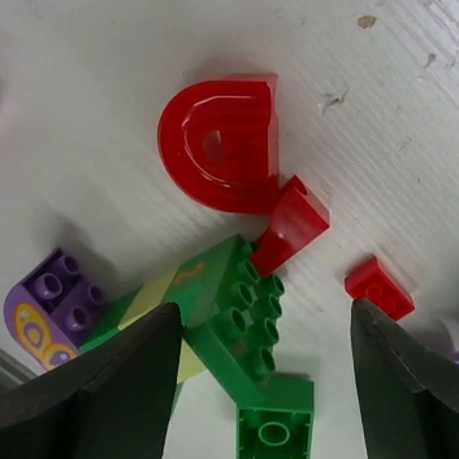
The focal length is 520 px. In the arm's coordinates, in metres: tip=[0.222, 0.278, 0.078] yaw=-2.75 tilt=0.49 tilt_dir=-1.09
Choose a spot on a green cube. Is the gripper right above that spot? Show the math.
Green cube: pixel (273, 427)
Spot straight below the gripper: (274, 257)
Error right in the image: about -0.003 m
Error up in the image: about -0.082 m
Image right, in the arm's axes = (cos(yaw), sin(yaw)) = (cos(-2.75), sin(-2.75)) = (-0.924, -0.382)
Image up, in the arm's axes = (-sin(yaw), cos(yaw)) = (0.382, -0.924)
Move = error right * image right + error up * image up = -0.003 * (-0.924, -0.382) + (-0.082) * (0.382, -0.924) = (-0.029, 0.077) m
Target = tip + move = (0.222, 0.278) + (-0.029, 0.077) = (0.193, 0.355) m
Distance to move = sqrt((-0.029)^2 + 0.077^2) = 0.082 m
Lined up (within 0.02 m)? 0.082 >= 0.02, so no
